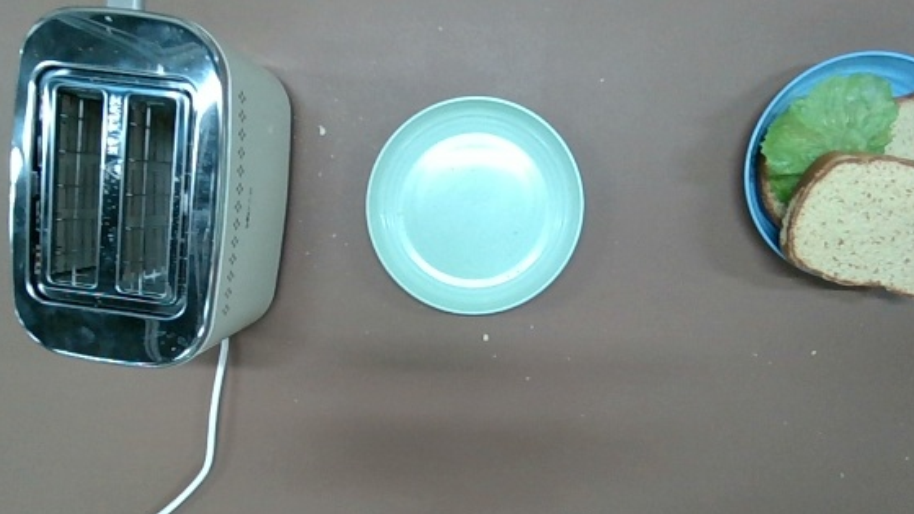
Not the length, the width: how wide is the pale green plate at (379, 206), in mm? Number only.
199
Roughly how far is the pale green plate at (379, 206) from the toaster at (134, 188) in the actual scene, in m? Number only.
0.219
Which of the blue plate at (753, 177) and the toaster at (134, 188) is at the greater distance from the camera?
blue plate
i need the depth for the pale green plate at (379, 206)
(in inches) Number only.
23.4
